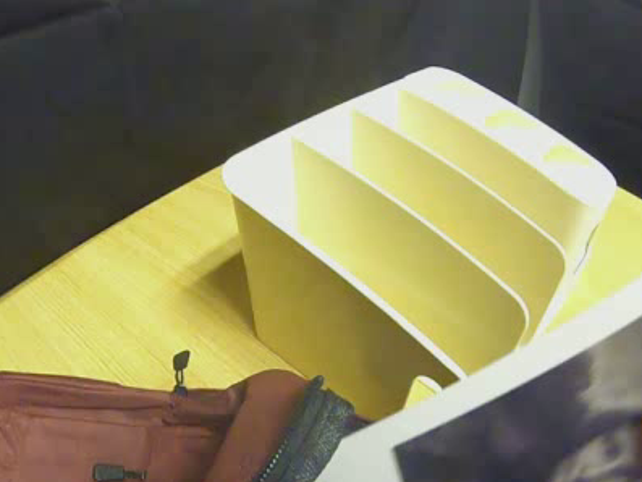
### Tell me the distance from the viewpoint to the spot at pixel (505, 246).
The spot at pixel (505, 246) sits about 43.4 cm away.

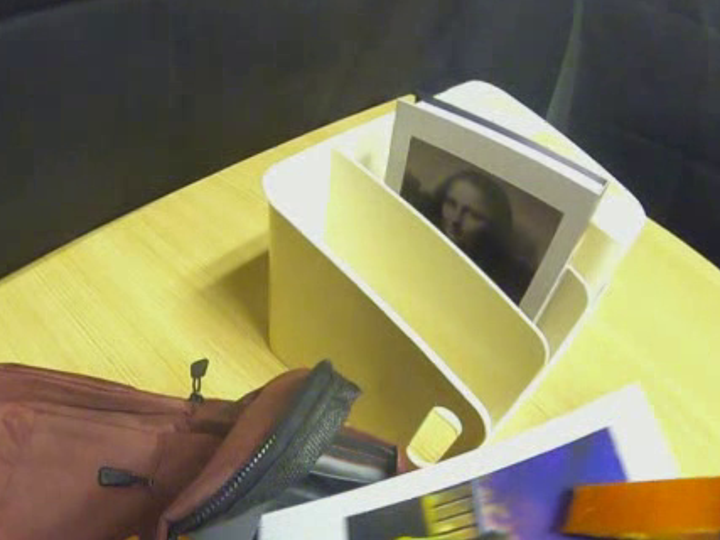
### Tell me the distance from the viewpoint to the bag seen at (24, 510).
The bag seen at (24, 510) sits about 25.2 cm away.

